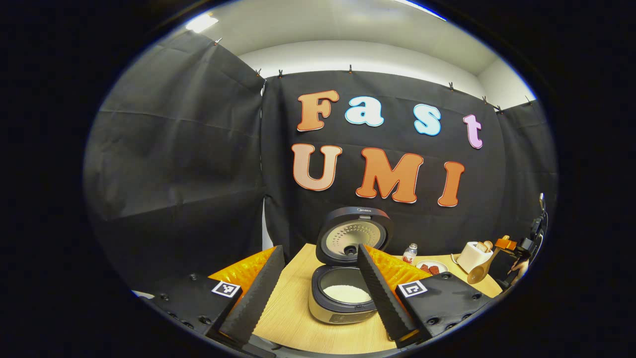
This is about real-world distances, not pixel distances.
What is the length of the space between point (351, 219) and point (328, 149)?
609mm

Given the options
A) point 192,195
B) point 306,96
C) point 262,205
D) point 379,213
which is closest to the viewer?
point 379,213

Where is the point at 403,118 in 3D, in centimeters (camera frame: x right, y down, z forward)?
(50.6, -42.1, 78.2)

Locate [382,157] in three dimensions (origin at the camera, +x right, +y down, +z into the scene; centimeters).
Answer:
(35.2, -14.2, 82.4)

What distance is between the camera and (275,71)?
3.216ft

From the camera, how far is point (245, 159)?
88.1cm

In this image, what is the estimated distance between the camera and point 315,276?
0.430m

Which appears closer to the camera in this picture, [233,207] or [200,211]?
[200,211]

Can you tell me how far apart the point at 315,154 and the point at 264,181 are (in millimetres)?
414

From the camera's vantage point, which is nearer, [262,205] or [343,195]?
[343,195]

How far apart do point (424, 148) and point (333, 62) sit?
3.119ft

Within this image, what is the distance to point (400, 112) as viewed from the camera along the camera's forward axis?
785mm

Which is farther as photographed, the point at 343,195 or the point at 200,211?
the point at 343,195

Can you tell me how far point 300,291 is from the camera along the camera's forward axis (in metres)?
0.484

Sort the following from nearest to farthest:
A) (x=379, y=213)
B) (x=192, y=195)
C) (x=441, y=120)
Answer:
(x=379, y=213)
(x=192, y=195)
(x=441, y=120)

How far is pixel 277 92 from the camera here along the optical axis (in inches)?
39.23

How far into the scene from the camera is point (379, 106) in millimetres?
820

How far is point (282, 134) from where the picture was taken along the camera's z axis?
3.368 ft

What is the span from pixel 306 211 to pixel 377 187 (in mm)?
474

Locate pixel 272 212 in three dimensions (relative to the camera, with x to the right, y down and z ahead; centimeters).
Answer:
(-32.8, 25.9, 107.5)

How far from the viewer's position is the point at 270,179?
1.043 meters

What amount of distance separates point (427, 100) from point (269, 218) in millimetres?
1423

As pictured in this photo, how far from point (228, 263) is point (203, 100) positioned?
98.4 centimetres
